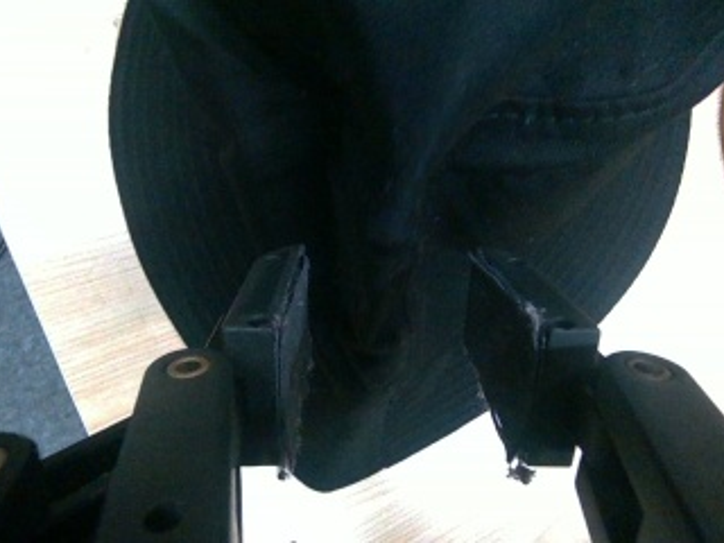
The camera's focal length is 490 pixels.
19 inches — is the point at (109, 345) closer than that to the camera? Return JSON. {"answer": true}
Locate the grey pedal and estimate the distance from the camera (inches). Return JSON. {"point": null, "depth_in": null}
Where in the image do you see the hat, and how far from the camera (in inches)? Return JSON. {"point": [544, 170], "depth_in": 5.0}
